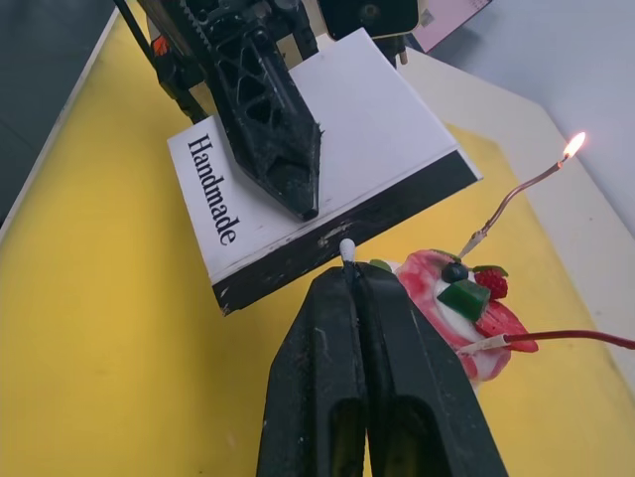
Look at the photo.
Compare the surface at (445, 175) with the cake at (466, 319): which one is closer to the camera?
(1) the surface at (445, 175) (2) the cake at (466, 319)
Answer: 1
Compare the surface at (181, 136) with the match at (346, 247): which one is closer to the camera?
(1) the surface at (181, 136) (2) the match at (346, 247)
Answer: 2
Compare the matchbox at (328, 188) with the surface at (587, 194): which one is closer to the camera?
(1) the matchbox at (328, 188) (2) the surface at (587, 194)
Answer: 1
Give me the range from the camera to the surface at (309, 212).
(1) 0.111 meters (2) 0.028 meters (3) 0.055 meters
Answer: 1
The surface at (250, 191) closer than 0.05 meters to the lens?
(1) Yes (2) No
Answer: 2
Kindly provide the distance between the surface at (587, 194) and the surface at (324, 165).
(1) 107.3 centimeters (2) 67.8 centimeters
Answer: 2
